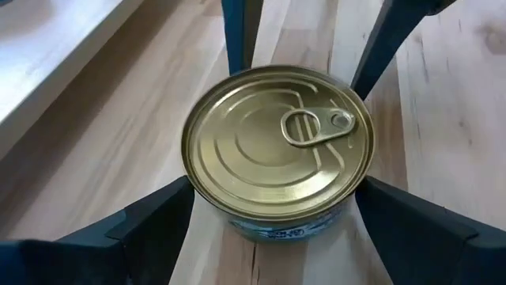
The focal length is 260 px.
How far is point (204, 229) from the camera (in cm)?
12.7
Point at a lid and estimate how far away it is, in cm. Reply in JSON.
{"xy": [278, 138], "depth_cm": 9.5}
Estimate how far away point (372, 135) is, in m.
0.093
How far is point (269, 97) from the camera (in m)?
0.106
